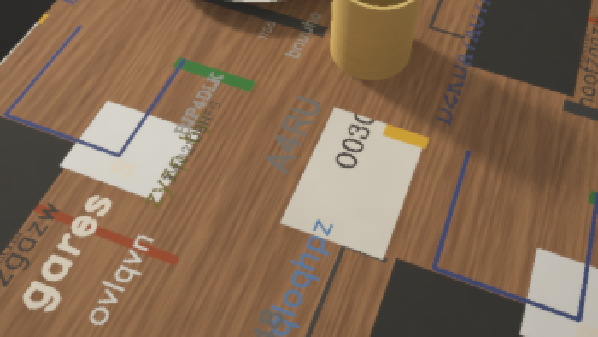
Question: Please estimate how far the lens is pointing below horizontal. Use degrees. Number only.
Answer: 58

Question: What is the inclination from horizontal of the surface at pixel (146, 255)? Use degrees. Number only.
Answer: 0

